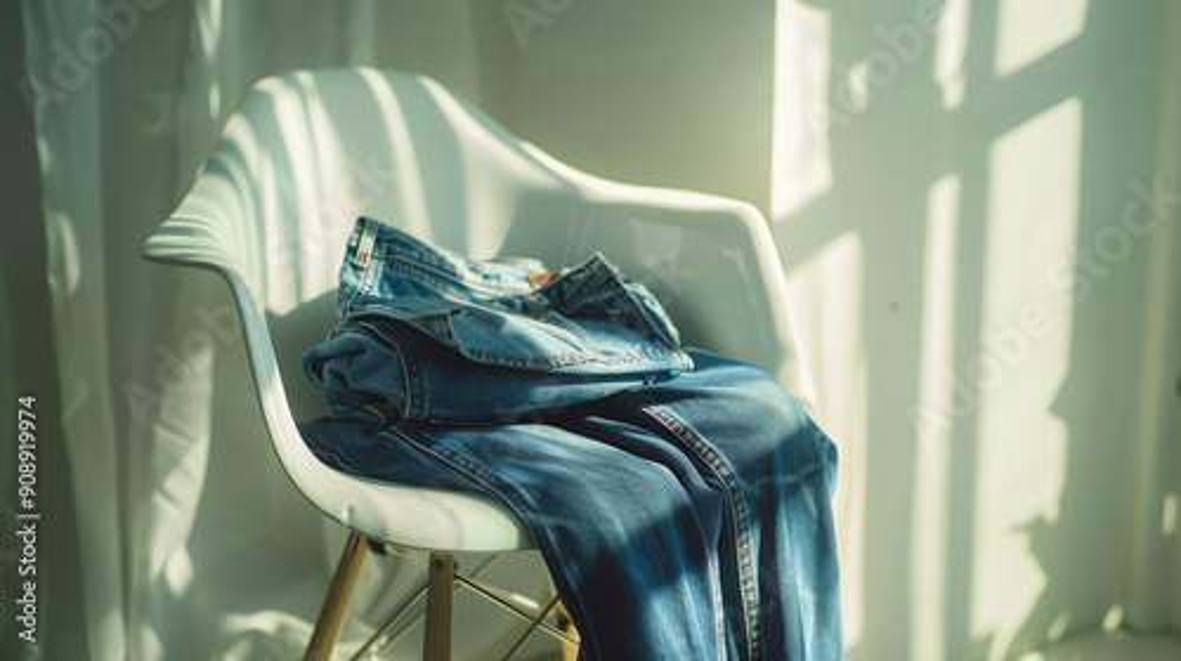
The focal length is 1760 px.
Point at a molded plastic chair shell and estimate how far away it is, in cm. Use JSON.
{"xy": [452, 206], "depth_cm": 181.7}
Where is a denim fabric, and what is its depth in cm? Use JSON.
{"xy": [483, 336], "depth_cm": 152.2}
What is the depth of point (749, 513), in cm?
150.4
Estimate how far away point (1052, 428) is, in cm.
219.9
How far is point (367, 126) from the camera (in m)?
1.77
